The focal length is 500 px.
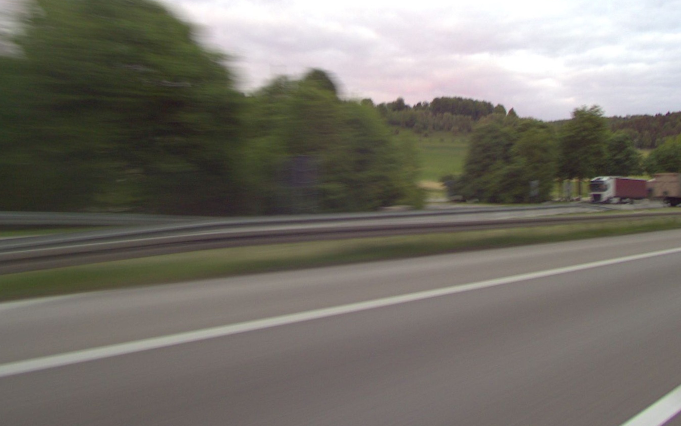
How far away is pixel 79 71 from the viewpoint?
22.5 m

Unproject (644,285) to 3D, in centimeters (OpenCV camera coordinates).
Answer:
(502, 115, 803)

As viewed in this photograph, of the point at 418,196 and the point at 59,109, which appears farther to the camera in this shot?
the point at 418,196

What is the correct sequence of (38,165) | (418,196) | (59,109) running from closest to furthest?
(38,165)
(59,109)
(418,196)

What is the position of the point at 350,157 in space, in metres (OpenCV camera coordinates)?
(0.78, -3.92, 36.56)

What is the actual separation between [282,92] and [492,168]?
39.8 metres

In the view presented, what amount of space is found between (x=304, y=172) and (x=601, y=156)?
64703 millimetres

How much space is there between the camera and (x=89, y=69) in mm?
21795

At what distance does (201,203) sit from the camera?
27.1 metres

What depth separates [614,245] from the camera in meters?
14.6

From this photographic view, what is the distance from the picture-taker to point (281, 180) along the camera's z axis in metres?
34.6

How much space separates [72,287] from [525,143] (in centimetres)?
6814

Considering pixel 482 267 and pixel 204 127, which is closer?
pixel 482 267

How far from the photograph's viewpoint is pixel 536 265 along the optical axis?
1025 cm

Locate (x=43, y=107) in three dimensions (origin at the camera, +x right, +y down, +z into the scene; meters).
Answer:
(-13.25, -4.55, 23.08)

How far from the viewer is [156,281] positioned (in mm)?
8366

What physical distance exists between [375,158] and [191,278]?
1299 inches

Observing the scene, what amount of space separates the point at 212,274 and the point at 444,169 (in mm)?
71670

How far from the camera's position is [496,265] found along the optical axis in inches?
407

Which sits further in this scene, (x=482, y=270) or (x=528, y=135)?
(x=528, y=135)

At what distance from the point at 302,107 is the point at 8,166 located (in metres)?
20.2

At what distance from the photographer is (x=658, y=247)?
1376 centimetres

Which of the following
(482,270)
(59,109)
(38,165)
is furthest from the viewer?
(59,109)
